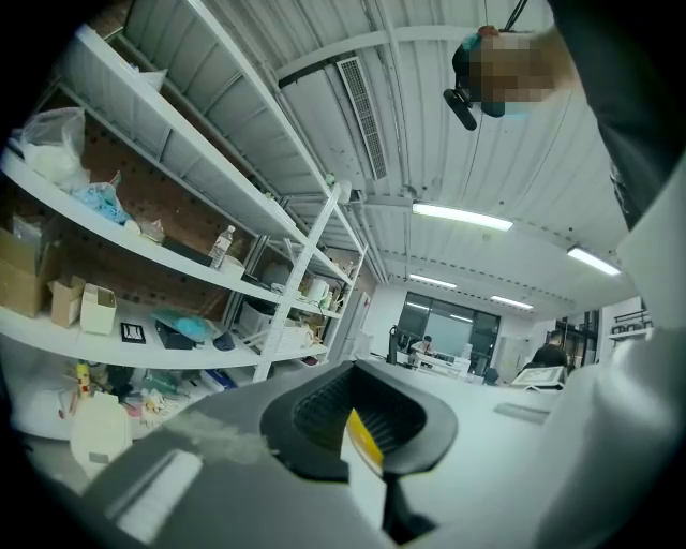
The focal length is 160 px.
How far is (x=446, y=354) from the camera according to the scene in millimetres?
4461

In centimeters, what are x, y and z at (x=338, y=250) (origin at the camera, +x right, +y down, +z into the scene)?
(-16.7, -48.6, 274.7)

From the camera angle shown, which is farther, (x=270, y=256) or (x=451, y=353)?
(x=451, y=353)

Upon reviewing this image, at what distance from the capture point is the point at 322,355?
1796 millimetres

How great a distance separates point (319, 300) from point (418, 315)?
14.948 feet

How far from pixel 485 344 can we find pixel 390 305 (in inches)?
140.54

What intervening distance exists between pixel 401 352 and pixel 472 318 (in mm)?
2685

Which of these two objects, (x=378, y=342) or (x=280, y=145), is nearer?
(x=280, y=145)

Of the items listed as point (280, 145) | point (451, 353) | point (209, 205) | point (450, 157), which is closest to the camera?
point (280, 145)

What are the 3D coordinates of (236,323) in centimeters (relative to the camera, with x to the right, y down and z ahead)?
(-101.5, 40.8, 127.5)

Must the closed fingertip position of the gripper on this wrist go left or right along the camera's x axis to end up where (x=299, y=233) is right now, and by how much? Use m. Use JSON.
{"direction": "left", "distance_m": 0.314}

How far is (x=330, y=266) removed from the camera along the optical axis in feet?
4.659

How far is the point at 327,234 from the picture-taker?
187.5 centimetres

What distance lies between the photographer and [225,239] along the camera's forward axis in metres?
0.655

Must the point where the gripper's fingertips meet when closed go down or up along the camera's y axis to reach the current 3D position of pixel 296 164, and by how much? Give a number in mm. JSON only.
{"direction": "up", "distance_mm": 827}

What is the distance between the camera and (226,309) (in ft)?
3.825

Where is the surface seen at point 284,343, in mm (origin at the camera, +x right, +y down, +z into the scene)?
(-470, 484, 1108)

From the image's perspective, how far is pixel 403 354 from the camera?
4734 millimetres

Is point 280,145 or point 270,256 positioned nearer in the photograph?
point 280,145

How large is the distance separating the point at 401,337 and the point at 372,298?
5.381 feet

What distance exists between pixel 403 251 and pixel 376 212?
4.520 ft

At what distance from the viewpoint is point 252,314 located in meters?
1.246

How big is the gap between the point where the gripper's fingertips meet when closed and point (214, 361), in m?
0.927

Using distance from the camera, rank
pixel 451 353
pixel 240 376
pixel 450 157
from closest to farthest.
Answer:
1. pixel 240 376
2. pixel 450 157
3. pixel 451 353

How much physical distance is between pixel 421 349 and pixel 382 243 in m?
3.176

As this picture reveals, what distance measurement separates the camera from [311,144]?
1.410m

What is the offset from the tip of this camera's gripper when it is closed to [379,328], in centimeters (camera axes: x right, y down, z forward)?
(105.8, 161.6, 509.0)
